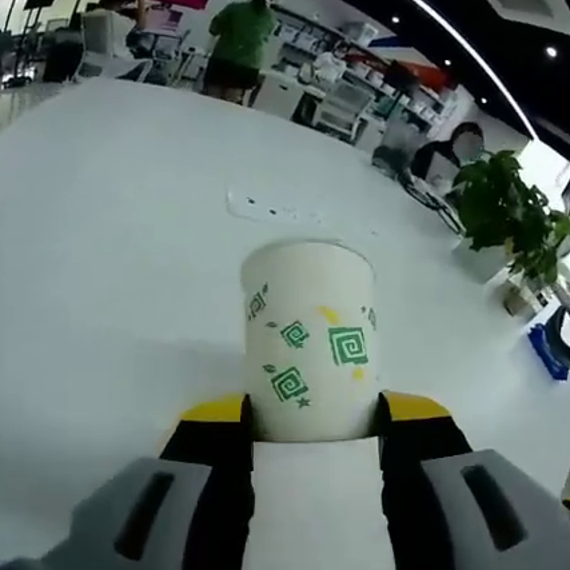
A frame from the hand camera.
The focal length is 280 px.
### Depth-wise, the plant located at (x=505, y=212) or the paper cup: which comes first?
Should be the paper cup.

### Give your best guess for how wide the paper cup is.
5.1 cm wide.

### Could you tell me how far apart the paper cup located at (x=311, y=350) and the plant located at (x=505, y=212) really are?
approx 61.9 cm

